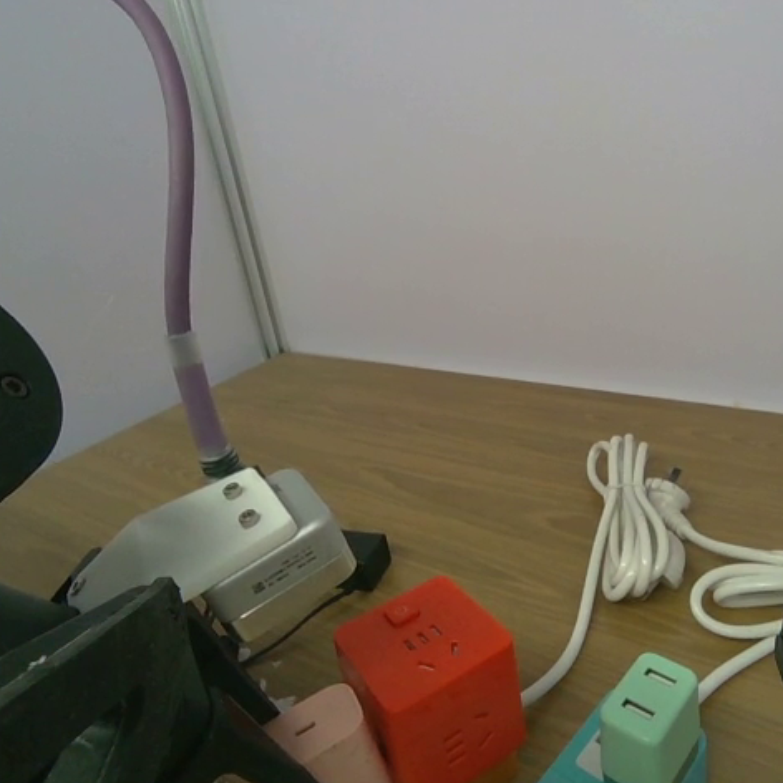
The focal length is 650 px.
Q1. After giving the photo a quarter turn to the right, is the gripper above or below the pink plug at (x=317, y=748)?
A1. below

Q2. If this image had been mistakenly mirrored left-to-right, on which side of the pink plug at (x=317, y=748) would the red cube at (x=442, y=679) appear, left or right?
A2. left

